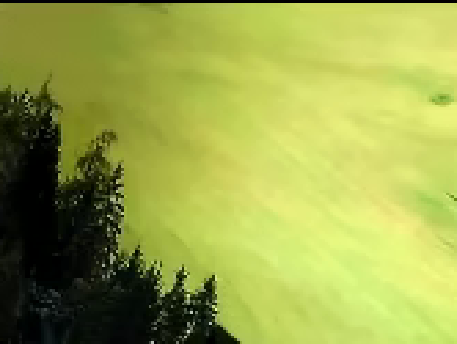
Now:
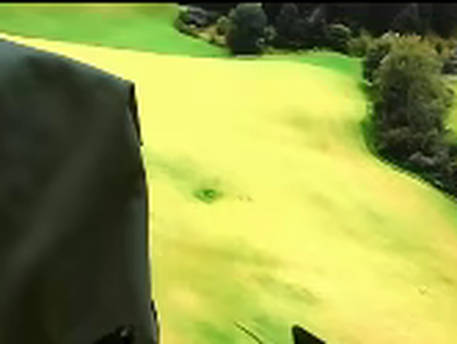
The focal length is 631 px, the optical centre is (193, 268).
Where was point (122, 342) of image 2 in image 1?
on the gripper
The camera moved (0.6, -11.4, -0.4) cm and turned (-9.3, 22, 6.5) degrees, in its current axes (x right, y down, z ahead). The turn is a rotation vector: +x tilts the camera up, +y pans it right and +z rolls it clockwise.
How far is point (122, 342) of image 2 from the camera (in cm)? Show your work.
Same point in image 1: it moves with the camera, so can't triangulate
Estimated depth ≈ 15.2 cm
